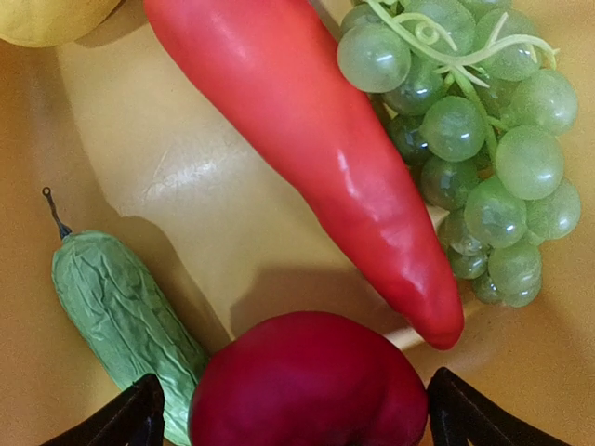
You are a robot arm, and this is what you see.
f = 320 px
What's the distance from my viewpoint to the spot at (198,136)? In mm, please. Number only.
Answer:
117
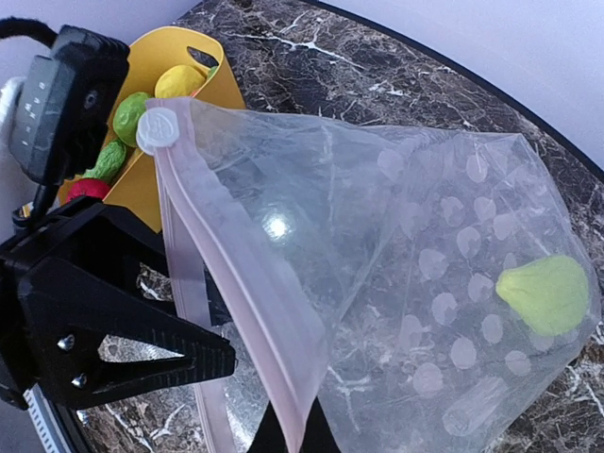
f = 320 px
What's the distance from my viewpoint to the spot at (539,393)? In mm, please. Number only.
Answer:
220
